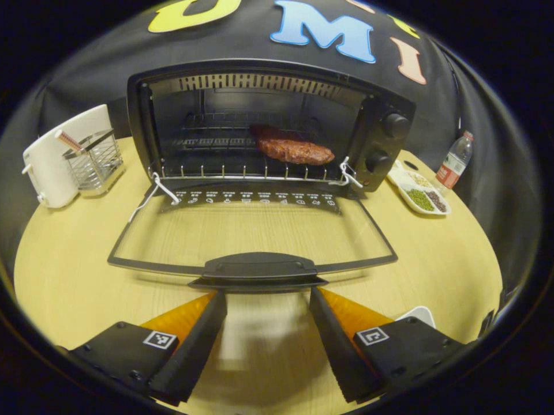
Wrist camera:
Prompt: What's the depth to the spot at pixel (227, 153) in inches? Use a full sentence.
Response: In camera coordinates, the spot at pixel (227, 153) has a depth of 10.8 in.

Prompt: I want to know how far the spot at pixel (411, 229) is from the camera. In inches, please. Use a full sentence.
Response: The image puts the spot at pixel (411, 229) at a depth of 9.4 in.

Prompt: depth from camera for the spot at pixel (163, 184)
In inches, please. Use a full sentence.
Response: Measured from the camera, the spot at pixel (163, 184) is 8.0 in away.

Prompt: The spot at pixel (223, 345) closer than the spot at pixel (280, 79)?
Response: Yep

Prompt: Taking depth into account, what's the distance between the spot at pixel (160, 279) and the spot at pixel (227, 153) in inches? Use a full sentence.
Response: The distance from the spot at pixel (160, 279) to the spot at pixel (227, 153) is 8.9 in.

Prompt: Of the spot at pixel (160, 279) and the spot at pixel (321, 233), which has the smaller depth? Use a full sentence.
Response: Of the spot at pixel (160, 279) and the spot at pixel (321, 233), the camera is closer to the spot at pixel (160, 279).

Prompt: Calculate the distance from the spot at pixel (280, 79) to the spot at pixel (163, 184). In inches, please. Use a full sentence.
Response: The vector from the spot at pixel (280, 79) to the spot at pixel (163, 184) has a length of 7.8 in.

